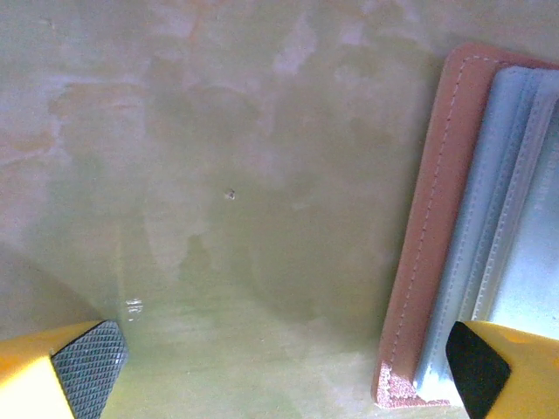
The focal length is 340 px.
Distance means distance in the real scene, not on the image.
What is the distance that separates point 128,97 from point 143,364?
0.071m

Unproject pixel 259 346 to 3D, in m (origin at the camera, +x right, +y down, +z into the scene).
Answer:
(-0.006, 0.040, 0.100)

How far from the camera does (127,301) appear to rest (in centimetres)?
9.1

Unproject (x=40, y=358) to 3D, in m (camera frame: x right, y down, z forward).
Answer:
(-0.048, 0.030, 0.069)

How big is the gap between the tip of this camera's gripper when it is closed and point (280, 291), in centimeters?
0.7

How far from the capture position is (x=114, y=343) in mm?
92

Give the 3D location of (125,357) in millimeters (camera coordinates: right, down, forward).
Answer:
(-43, 41, 94)

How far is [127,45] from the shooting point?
7.7cm

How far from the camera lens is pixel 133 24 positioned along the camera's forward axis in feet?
0.251

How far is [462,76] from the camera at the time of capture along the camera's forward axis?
88 millimetres

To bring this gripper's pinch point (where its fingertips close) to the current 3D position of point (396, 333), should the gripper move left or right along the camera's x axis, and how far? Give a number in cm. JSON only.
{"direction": "right", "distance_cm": 3.3}

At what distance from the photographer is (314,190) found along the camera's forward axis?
9.2cm

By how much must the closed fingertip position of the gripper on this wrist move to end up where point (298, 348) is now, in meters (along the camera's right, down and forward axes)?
(0.004, 0.012, 0.007)

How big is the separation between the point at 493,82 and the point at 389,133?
28 millimetres

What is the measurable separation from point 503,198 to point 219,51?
81 millimetres

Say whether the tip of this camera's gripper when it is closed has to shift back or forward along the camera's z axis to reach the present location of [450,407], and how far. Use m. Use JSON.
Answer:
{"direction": "forward", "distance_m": 0.021}

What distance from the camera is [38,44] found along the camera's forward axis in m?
0.075

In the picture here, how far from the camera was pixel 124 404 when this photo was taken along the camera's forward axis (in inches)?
3.83

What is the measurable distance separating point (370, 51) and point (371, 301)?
69mm

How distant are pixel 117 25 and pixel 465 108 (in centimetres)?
8.7

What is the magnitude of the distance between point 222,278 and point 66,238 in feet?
0.131

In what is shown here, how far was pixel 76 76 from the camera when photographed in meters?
0.077
